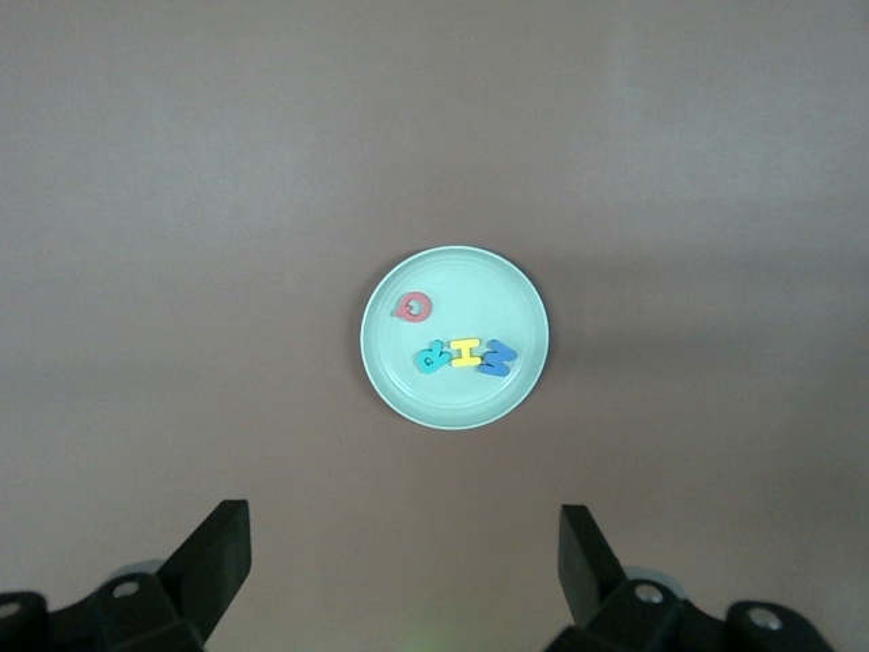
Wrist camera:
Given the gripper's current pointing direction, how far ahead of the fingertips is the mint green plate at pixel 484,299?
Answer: 41 cm
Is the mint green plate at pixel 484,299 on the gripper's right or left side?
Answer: Right
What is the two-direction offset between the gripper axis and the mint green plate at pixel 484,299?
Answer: 6 cm right; 6 cm up
